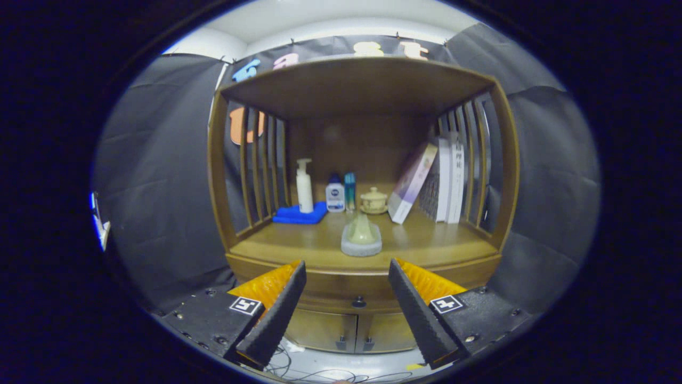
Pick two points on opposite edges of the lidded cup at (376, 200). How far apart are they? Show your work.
Physical size ≈ 8.0 cm
Edge pixels: (359, 200), (387, 200)
Size in pixels = 387 − 359 = 28 px
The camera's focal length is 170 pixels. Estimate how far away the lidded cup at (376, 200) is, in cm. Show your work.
Depth = focal length × physical size / size in pixels = 170 × 8.0 / 28 = 48.6 cm
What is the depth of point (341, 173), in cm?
56.3
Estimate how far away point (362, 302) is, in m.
0.231
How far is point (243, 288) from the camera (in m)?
0.082
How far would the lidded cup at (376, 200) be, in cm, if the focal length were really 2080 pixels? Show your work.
Depth = focal length × physical size / size in pixels = 2080 × 8.0 / 28 = 594.3 cm
